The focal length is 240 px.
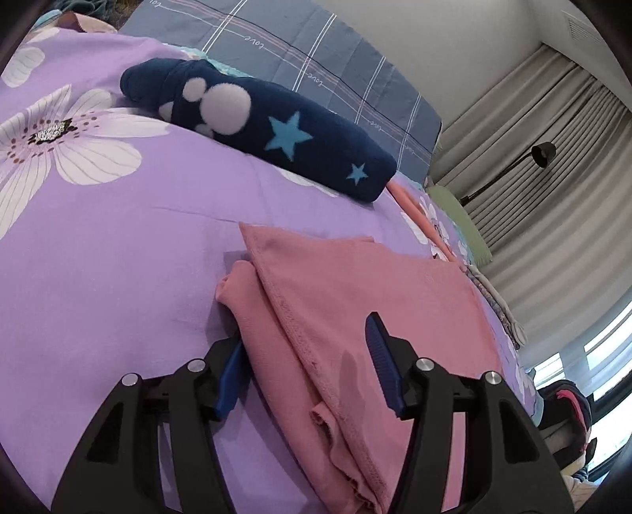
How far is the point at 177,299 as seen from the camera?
97 mm

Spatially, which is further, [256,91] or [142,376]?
[256,91]

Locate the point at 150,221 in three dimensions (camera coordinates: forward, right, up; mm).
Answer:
(109, -88, 19)

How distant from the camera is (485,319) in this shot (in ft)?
1.11

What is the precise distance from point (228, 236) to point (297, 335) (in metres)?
0.07

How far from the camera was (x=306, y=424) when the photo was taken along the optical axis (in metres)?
0.09

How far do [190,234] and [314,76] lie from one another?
0.80 meters

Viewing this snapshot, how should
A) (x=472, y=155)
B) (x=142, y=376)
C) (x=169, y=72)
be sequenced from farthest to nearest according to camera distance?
1. (x=472, y=155)
2. (x=169, y=72)
3. (x=142, y=376)

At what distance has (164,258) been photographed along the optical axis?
104mm

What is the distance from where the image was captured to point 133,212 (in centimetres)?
10.4

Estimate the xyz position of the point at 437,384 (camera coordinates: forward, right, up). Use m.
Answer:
(0.063, 0.039, -0.041)

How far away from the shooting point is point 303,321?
0.385 ft

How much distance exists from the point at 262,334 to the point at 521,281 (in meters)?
1.50

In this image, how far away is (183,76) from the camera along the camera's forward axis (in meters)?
0.19

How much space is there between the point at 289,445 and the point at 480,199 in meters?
1.58

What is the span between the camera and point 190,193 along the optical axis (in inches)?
5.53

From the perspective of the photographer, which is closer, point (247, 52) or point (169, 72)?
point (169, 72)

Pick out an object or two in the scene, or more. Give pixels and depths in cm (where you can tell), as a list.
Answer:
- pink folded garment [356, 297]: 16.5 cm
- blue plaid quilt [316, 51]: 62.2 cm
- purple flowered bedsheet [119, 237]: 9.1 cm
- floor lamp [541, 154]
